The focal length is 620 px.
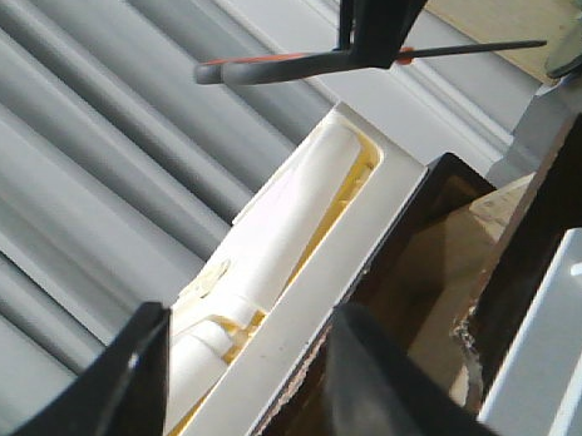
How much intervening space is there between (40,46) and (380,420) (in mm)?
1030

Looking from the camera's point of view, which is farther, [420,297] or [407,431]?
[420,297]

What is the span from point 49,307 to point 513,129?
87.5 centimetres

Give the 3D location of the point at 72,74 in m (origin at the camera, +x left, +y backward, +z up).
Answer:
(0.357, -0.978, 0.234)

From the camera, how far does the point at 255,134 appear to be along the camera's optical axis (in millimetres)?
1067

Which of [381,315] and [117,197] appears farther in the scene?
[117,197]

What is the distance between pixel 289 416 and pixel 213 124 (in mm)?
803

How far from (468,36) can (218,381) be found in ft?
3.796

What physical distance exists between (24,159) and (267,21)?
550 millimetres

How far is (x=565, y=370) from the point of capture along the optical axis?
248 millimetres

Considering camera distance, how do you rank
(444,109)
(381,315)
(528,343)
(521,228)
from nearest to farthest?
(528,343) < (521,228) < (381,315) < (444,109)

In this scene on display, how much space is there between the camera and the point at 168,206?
91.5 centimetres

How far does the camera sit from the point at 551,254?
0.272m

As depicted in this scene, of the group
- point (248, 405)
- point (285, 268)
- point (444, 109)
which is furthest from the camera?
point (444, 109)

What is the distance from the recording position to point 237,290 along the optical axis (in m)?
0.336

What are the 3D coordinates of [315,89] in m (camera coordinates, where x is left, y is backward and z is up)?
(-0.046, -1.149, 0.241)

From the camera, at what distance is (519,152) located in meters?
1.028

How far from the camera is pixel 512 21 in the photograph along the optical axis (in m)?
1.324

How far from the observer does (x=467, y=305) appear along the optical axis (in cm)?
25.5

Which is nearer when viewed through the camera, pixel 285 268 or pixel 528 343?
pixel 528 343

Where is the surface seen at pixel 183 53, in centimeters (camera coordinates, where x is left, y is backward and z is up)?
(19.0, -107.3, 29.3)

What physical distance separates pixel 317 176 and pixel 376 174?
0.122ft

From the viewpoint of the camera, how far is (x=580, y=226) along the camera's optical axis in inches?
11.17
